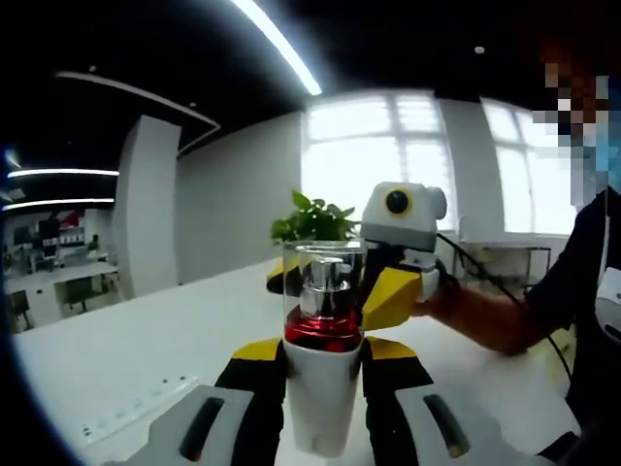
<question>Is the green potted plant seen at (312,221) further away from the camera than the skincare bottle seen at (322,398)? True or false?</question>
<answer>true</answer>
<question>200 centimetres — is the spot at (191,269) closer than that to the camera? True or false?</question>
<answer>false</answer>
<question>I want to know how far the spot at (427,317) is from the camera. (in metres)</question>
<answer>0.449 metres</answer>
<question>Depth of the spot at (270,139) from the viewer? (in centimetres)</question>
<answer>246.9 centimetres</answer>
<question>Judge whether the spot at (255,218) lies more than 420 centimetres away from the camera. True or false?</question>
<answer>false</answer>
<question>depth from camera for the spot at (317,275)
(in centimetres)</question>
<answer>8.8 centimetres</answer>
